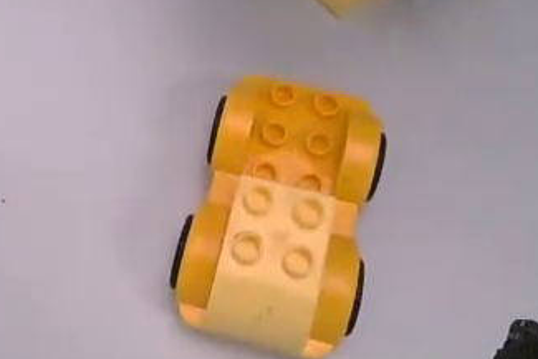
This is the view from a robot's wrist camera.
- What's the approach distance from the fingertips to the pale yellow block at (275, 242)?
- 91mm.
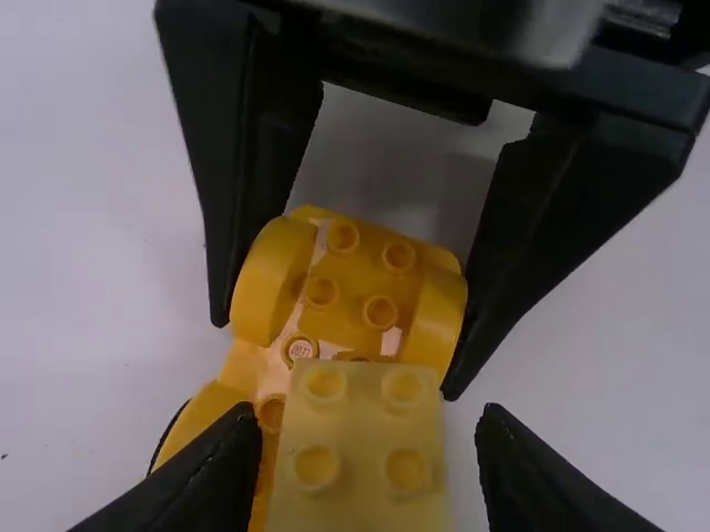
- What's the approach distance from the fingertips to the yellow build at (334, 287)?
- 28mm.
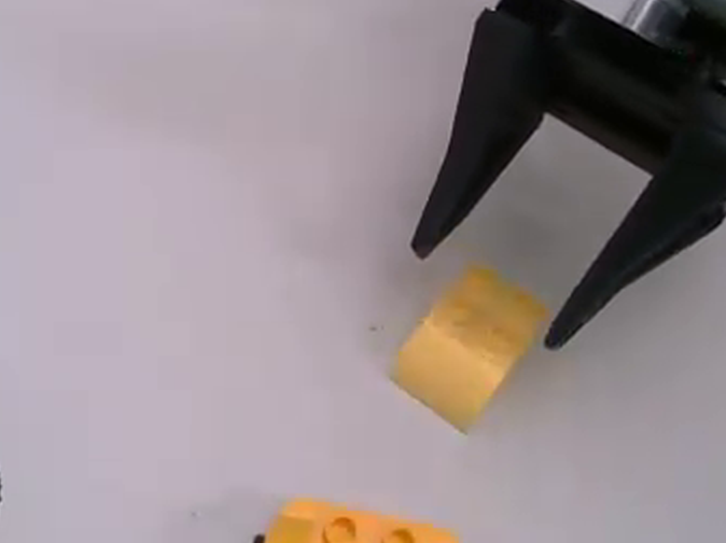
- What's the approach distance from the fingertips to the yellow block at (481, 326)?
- 149mm.
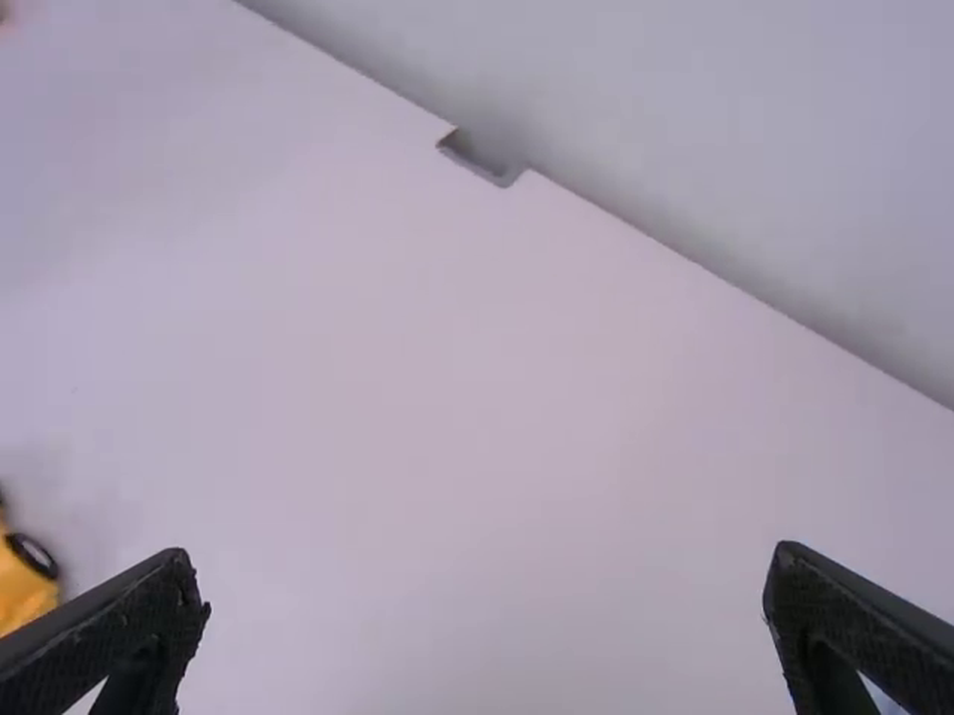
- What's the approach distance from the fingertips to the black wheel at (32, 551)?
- 127mm.
